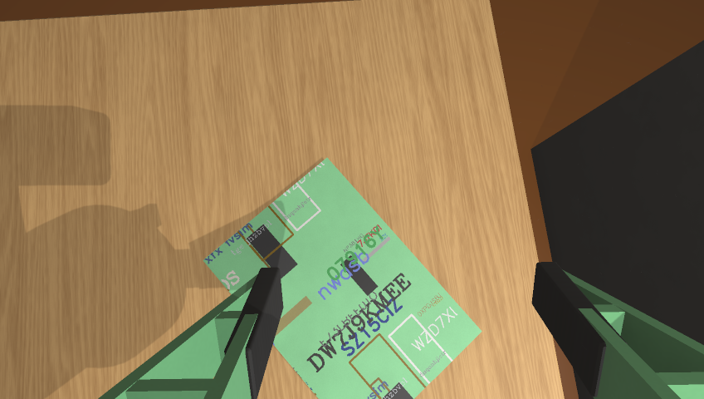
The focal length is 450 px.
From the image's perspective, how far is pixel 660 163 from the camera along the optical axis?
0.681 m

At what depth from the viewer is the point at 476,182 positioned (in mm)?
375

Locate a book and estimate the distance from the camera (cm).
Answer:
(347, 293), 33.9 cm

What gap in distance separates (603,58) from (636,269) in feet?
2.002

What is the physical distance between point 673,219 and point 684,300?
118mm

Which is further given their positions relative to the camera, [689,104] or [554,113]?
[554,113]

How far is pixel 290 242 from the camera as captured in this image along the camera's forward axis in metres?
0.342

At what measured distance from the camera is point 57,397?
0.322 meters

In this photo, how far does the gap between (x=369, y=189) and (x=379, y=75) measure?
10.0 cm

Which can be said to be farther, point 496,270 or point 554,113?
point 554,113

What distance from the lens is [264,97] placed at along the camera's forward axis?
1.229ft

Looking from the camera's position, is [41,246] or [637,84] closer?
[41,246]

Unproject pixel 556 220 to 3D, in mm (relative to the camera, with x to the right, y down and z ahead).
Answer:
(443, 46, 983)

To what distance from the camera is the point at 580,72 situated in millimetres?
1111

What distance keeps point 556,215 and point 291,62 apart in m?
0.790

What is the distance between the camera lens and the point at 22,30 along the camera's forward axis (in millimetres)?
369

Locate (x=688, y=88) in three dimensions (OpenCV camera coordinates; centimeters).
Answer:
(45.8, -15.1, 61.9)

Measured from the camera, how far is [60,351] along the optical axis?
12.89 inches
